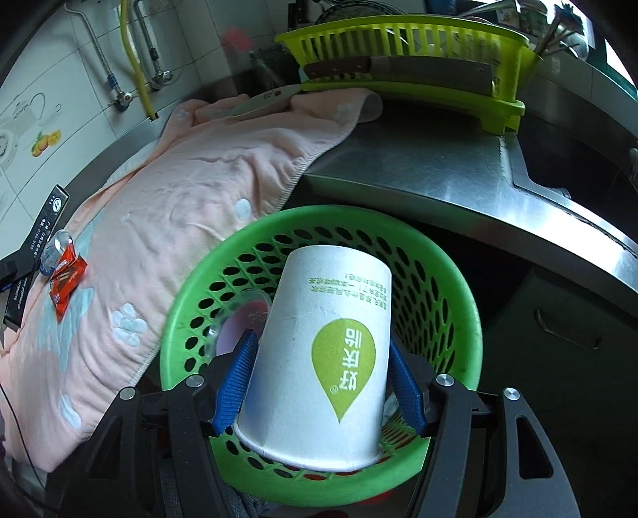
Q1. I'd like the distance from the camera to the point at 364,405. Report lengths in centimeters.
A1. 7.3 cm.

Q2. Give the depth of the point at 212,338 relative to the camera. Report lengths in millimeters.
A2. 237 mm.

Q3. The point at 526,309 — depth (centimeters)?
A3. 20.0 cm.

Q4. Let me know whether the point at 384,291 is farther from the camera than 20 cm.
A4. No.

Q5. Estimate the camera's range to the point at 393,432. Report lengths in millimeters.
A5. 181 mm.

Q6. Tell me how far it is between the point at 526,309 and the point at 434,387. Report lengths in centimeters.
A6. 23.4 cm.

